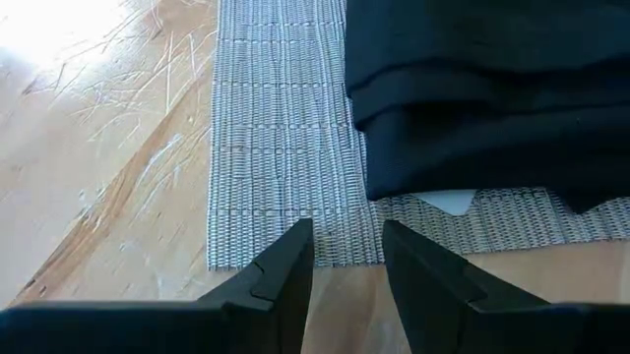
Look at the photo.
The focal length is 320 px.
Q: Point (553, 299) is how far from the camera (inches)? No need to be exact. Just the number.
A: 4
Q: Estimate depth: point (125, 297). Measure in inches. No need to be exact. Just the number.
A: 4
Q: Need depth of point (577, 162) from the camera. Measure in inches. No need to be exact. Just the number.
A: 5
Q: Work out which of point (233, 21) and point (183, 164) is closer to the camera.
A: point (183, 164)
Q: What's farther from the viewpoint: point (392, 331) or point (21, 313)?
A: point (392, 331)
Q: Estimate the distance that separates point (183, 164) and point (553, 299). Measure in inches. No need to be exact. Just the number.
A: 6
Q: Distance from point (233, 21) to point (125, 297) (inches)? No need to be exact. Just the number.
A: 5
